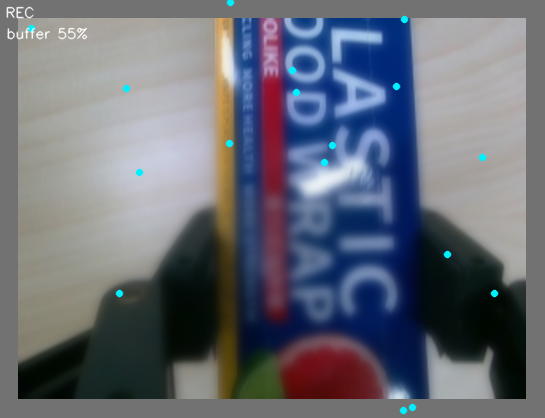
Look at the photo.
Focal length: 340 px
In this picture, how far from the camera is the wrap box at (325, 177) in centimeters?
8.8 centimeters
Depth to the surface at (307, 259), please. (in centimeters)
8.5 centimeters
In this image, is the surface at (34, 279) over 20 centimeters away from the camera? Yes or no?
no
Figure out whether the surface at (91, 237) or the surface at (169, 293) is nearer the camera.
the surface at (169, 293)
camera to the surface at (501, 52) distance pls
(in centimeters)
19.3 centimeters
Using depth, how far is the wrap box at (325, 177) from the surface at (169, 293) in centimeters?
4.6 centimeters
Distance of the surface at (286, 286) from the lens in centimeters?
8.4 centimeters
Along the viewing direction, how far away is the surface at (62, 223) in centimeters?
15.9 centimeters
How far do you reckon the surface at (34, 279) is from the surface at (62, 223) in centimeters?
2.8 centimeters
